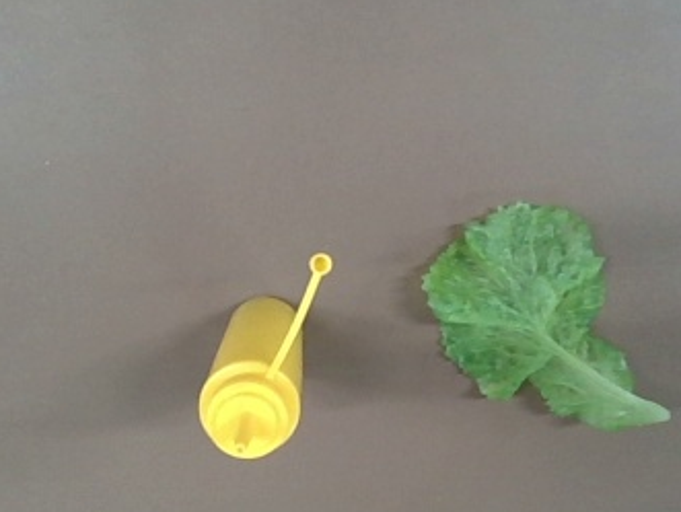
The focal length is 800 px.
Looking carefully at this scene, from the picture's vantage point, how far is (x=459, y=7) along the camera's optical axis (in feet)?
1.572

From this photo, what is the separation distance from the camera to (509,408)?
52.8 centimetres

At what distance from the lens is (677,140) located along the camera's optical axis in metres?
0.500

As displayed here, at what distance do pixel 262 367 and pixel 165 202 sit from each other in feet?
0.531

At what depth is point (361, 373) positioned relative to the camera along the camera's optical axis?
519mm

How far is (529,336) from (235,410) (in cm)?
21.3

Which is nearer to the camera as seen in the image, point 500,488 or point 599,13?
point 599,13

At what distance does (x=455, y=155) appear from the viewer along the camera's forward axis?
0.496 metres

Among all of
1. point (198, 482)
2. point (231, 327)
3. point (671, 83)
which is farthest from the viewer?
point (198, 482)

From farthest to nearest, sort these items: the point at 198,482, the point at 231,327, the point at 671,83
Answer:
the point at 198,482, the point at 671,83, the point at 231,327

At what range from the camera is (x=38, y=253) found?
494mm

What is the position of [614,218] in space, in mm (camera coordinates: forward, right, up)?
(508, 173, 23)

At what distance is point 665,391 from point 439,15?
287 millimetres

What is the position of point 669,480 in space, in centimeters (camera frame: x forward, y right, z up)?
(54.2, 22.5, -15.4)

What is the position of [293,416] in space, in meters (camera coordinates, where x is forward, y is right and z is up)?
(0.372, -0.022, -0.076)

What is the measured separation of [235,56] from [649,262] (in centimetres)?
29.1

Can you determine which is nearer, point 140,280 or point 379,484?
point 140,280

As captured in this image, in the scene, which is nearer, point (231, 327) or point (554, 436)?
point (231, 327)

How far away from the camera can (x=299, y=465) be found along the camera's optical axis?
0.528 meters

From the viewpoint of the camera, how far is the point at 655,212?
50.8cm

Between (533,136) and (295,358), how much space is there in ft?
0.673

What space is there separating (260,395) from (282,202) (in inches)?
6.52

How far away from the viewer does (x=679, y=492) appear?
1.784 feet
